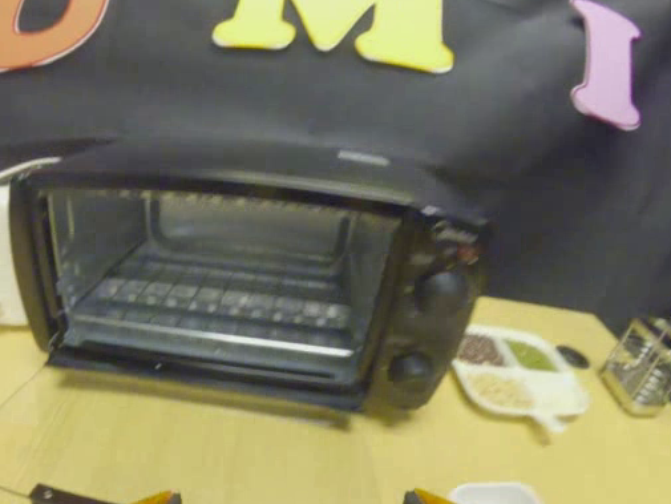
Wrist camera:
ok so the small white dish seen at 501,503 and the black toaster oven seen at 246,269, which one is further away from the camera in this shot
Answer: the black toaster oven
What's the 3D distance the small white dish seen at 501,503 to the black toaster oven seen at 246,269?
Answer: 37.5 cm
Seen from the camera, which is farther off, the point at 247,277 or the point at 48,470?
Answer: the point at 247,277
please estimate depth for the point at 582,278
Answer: 71.6 cm
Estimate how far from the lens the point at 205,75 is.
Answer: 55.2 cm
